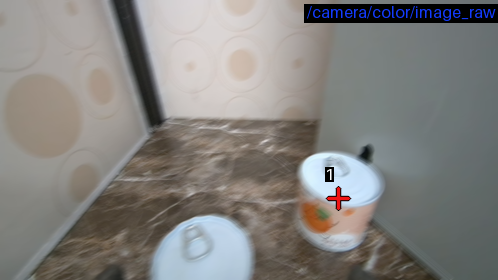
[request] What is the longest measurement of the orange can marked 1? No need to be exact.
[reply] 4 inches
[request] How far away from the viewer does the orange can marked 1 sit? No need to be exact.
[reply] 8 inches
